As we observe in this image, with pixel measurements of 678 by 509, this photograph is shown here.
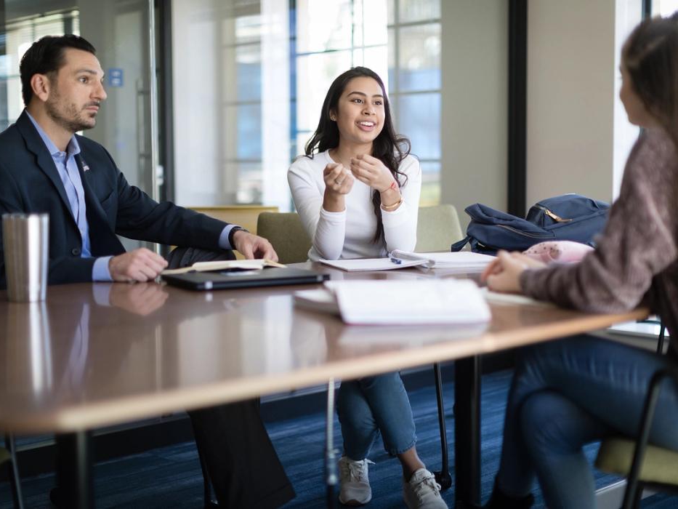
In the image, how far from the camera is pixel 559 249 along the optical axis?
6.09 ft

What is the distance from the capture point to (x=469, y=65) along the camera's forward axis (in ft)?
14.7

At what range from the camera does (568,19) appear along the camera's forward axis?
14.0ft

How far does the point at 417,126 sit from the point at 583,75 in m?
0.93

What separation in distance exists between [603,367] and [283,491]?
877 millimetres

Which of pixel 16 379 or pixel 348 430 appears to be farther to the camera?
pixel 348 430

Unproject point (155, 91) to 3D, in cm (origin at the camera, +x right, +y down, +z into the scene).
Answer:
(-90, -80, 395)

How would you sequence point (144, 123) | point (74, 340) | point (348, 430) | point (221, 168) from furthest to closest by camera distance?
1. point (221, 168)
2. point (144, 123)
3. point (348, 430)
4. point (74, 340)

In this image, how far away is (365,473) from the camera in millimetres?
2393

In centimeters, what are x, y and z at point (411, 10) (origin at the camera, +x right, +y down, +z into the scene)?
(40, -135, 444)

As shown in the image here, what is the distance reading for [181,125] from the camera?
435 cm

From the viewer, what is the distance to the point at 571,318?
1.24 m

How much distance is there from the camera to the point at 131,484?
255 cm

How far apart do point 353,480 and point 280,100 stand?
292 cm

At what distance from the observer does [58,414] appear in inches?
29.6

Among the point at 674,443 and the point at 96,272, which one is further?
the point at 96,272

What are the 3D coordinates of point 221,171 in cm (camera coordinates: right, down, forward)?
(-69, -49, 468)

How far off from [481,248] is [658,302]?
998mm

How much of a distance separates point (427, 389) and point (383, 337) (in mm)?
2838

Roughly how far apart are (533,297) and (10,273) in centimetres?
95

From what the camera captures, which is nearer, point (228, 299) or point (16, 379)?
point (16, 379)

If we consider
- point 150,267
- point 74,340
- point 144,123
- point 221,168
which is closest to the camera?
point 74,340

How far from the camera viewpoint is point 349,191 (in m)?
2.33
